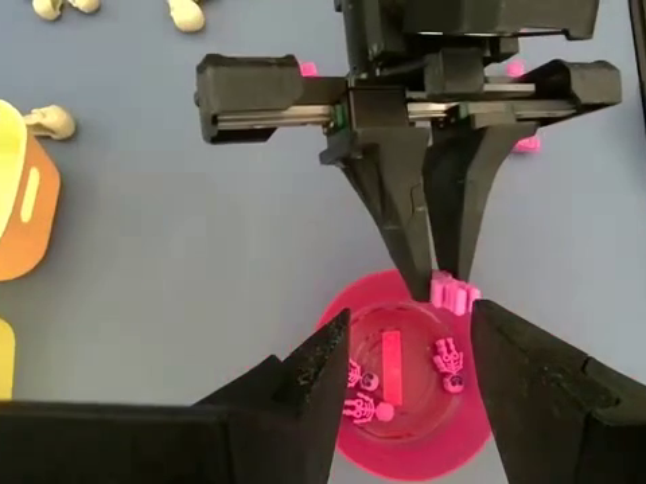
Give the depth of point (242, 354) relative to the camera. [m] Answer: 0.286
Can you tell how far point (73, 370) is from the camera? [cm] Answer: 27.8
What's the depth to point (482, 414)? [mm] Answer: 255
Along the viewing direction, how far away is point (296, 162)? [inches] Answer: 12.9
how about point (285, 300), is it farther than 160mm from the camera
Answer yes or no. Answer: yes
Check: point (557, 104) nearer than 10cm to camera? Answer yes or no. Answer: no
